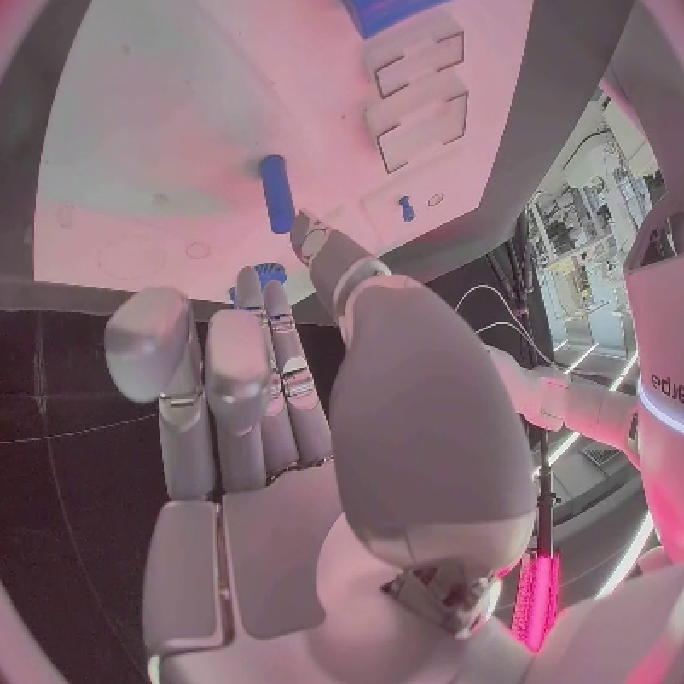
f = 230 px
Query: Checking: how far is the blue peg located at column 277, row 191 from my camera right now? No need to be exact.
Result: 118mm or so.
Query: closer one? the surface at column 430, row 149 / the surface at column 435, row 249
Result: Closer: the surface at column 430, row 149
